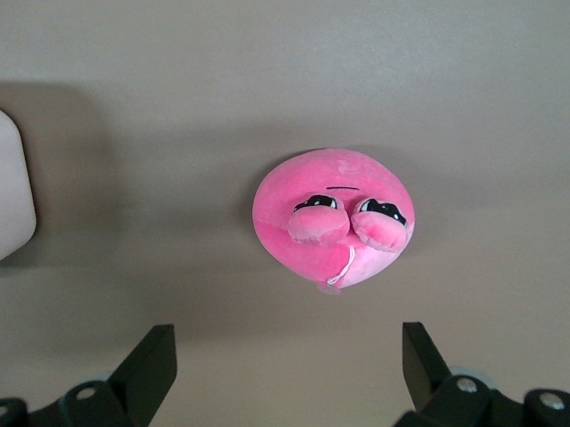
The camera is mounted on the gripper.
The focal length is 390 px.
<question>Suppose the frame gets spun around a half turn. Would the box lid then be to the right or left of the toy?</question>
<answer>right</answer>
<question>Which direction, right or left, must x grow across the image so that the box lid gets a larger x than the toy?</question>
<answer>left</answer>
